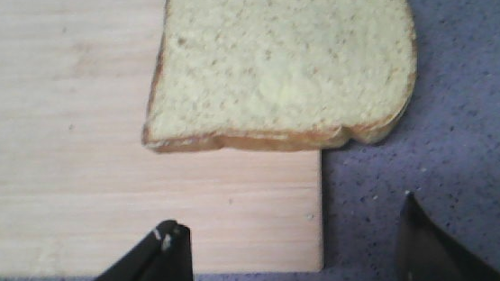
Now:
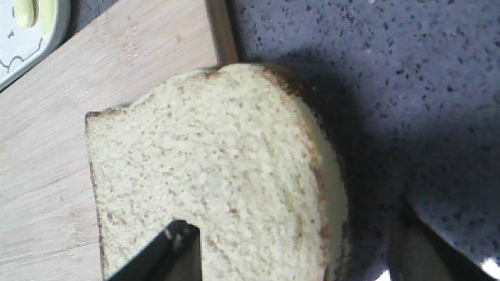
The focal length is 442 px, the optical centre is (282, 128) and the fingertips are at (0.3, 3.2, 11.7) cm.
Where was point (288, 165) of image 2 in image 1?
[390, 33]
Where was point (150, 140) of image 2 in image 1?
out of view
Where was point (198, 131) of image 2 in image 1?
out of view
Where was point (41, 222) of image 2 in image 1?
[14, 48]
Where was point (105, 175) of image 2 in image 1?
[187, 7]
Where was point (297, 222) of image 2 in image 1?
[390, 69]
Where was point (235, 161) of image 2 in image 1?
[345, 23]
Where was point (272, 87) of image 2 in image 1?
out of view
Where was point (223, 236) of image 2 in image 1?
[320, 70]
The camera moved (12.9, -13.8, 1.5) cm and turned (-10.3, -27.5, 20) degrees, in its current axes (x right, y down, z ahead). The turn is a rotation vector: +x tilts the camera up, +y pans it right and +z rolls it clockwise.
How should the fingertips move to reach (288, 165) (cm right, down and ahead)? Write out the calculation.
Match in image 1: (390, 33)
Lens distortion: small
Corrected for the turn = (390, 33) rotated by (10.3, 27.5, -20) degrees = (608, -183)
Disparity in y = -183 − 165 = -348 px
Pixels from centre = -183 − 128 = -311 px
Depth = (focal length × move down − pixels from centre × move ahead) ÷ disparity = (442 × (-13.8) − (-311) × 1.5) ÷ (-348) = (-6099.6 − (-466.5)) ÷ (-348) = -5633.1 ÷ (-348) = 16.2 cm
Right of the camera = (x − centre x) × depth ÷ focal length = (288 − 282) × 16.2 ÷ 442 = 0.2 cm
Down from the camera = (y − centre y) × depth ÷ focal length = (165 − 128) × 16.2 ÷ 442 = 1.4 cm
Offset = (right, down, depth) − fingertips = (0.2, 1.4, 16.2) − (0.3, 3.2, 11.7) = (-0.1, -1.8, 4.5) cm
Between the fingers? no
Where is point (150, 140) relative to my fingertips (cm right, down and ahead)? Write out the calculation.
Match in image 1: out of view, so can't triangulate
Depth ≈ 21.0 cm
Right of the camera = (x − centre x) × depth ÷ focal length = (150 − 282) × 21.0 ÷ 442 = -6.3 cm
Down from the camera = (y − centre y) × depth ÷ focal length = (140 − 128) × 21.0 ÷ 442 = 0.6 cm
Offset = (right, down, depth) − fingertips = (-6.3, 0.6, 21.0) − (0.3, 3.2, 11.7) = (-6.6, -2.6, 9.3) cm
Between the fingers? no
